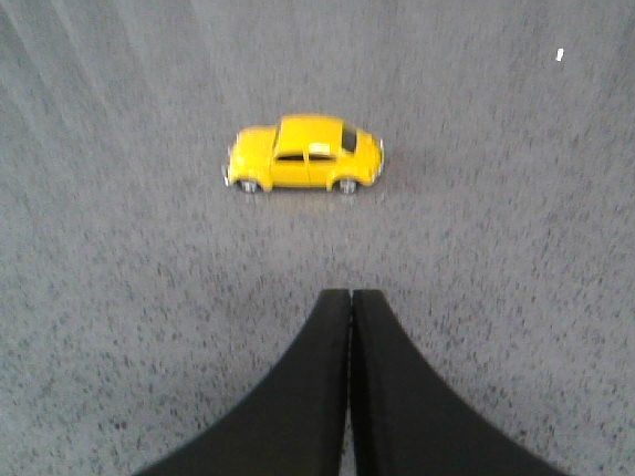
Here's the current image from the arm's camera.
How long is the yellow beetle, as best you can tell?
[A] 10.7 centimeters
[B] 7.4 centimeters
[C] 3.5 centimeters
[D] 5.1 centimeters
[A]
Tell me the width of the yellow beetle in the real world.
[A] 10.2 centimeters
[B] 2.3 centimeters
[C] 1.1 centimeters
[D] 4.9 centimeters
[D]
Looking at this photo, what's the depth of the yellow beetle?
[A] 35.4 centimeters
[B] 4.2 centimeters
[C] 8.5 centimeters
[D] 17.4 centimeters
[A]
